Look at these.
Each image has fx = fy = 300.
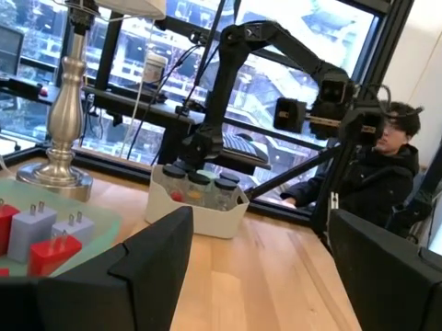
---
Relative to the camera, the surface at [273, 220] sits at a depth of 770 millimeters.
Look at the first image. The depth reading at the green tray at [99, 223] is 413 millimeters.
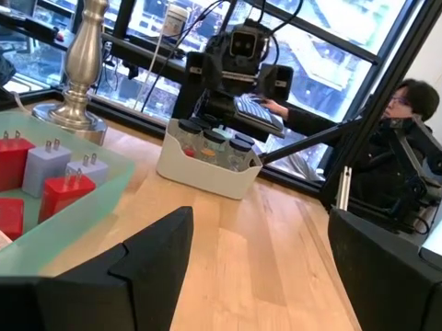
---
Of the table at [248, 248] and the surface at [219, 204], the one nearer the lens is the table at [248, 248].
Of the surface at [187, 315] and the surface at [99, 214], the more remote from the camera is the surface at [99, 214].
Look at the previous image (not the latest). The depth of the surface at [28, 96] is 1817 millimeters.
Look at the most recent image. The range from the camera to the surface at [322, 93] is 3647 millimeters.
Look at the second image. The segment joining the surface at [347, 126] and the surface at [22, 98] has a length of 721 millimeters.
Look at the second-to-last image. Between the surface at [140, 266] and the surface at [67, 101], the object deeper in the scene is the surface at [67, 101].
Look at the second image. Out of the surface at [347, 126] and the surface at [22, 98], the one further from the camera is the surface at [347, 126].
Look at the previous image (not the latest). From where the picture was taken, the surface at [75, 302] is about 43 millimeters away.
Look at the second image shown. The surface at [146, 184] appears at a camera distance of 510 millimeters.
